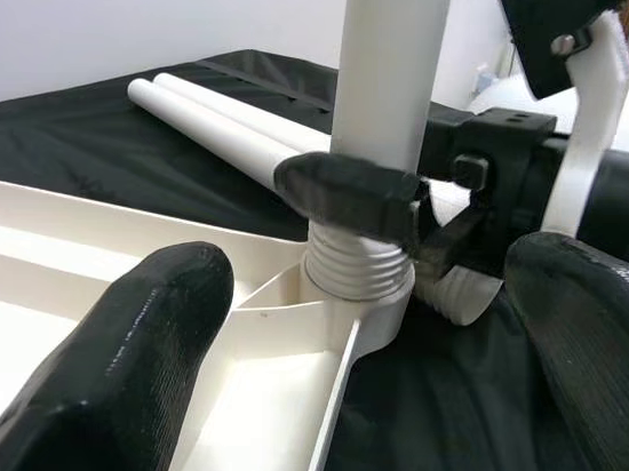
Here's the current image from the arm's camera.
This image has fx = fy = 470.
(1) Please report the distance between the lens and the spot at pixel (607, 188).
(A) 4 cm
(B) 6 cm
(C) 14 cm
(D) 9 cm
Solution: (C) 14 cm
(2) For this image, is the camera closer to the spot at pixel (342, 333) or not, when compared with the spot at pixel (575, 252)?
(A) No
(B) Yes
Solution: (A) No
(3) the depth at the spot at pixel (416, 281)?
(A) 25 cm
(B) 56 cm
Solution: (A) 25 cm
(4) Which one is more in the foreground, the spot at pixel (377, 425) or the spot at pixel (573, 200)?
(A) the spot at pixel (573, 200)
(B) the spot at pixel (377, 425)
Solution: (A) the spot at pixel (573, 200)
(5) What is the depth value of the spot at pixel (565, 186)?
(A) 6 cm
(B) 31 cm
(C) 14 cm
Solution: (C) 14 cm
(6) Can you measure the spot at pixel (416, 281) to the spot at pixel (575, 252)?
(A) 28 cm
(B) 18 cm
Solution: (B) 18 cm
